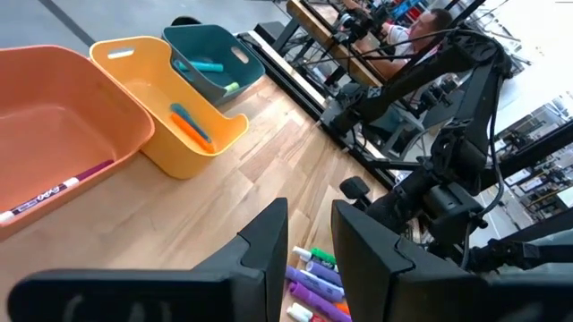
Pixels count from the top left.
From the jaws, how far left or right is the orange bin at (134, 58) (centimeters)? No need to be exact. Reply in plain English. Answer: Best guess: 24 centimetres left.
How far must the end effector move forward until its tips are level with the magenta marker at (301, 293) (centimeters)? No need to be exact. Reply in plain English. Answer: I'd say 23 centimetres.
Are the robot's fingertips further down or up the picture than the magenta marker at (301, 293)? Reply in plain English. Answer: In the picture, the robot's fingertips appear further up.
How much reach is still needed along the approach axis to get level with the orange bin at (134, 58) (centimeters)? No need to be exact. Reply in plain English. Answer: 36 centimetres or so.
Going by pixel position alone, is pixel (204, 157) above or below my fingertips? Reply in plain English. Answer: Pixel (204, 157) appears above the fingertips in the frame.
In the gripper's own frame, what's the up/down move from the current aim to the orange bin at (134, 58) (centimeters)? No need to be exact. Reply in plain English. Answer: 6 centimetres up relative to the gripper axis.
